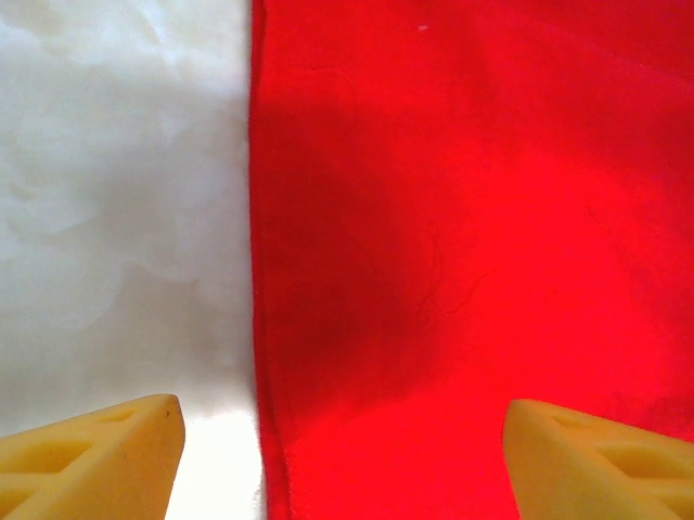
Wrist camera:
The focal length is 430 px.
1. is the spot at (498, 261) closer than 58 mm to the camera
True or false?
false
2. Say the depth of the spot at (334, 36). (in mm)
127 mm
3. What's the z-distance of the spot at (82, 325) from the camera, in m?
0.112 m
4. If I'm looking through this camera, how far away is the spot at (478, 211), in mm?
142 mm
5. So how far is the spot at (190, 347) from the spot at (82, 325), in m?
0.028 m
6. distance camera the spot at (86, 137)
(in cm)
11.0 cm
